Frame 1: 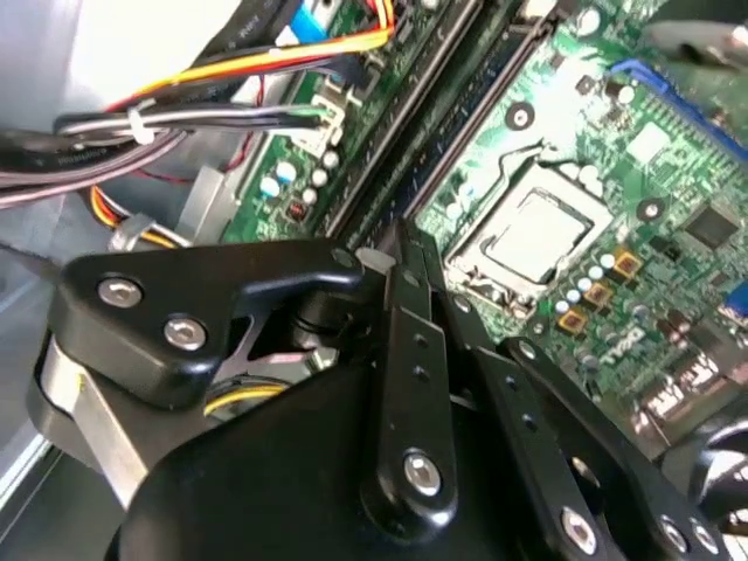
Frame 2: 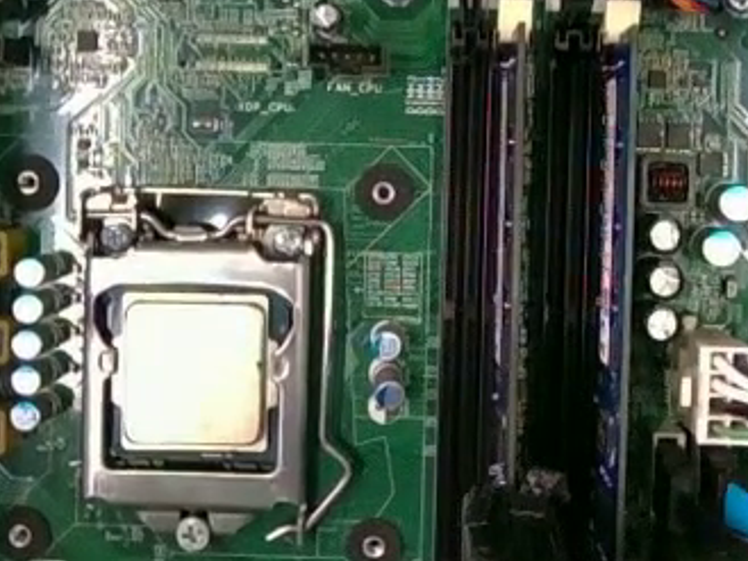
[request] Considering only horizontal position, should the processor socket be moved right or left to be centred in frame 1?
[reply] left
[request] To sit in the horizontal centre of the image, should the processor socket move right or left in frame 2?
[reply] right
